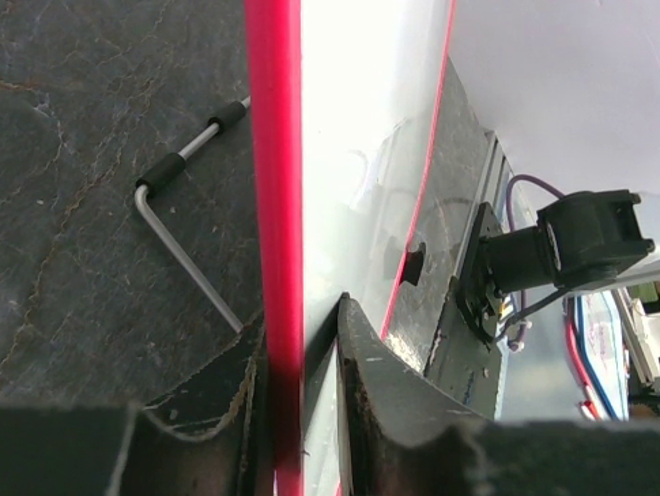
Checking point 628,30 against point 212,135, the farther from the camera turns out to be point 628,30.
Comparing point 510,413 and point 300,397, the smaller distance from the camera belongs to point 300,397.
Taking depth into account, point 300,397 and point 343,135 are 55 millimeters apart.
